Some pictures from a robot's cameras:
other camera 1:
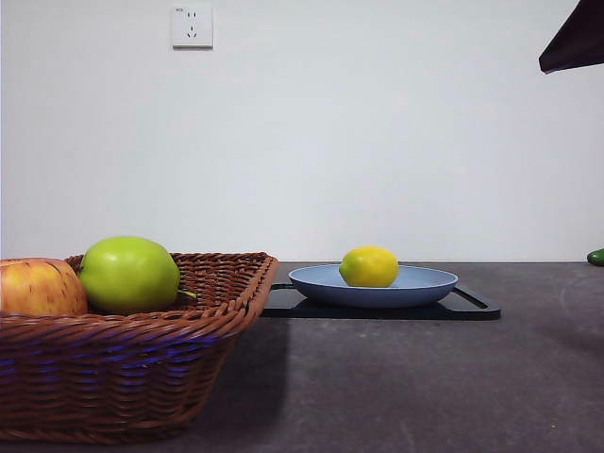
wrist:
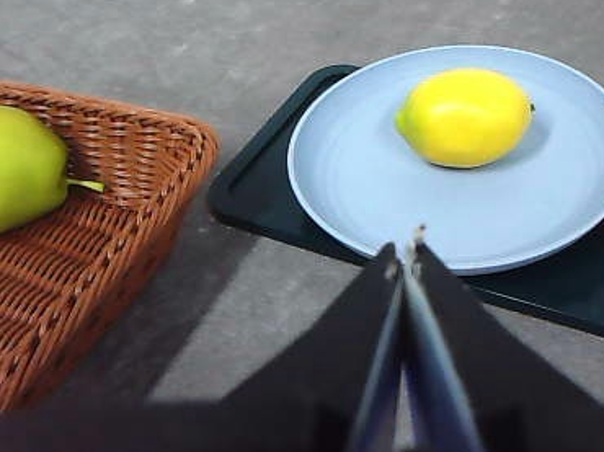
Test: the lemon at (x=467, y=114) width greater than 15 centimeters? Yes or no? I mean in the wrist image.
No
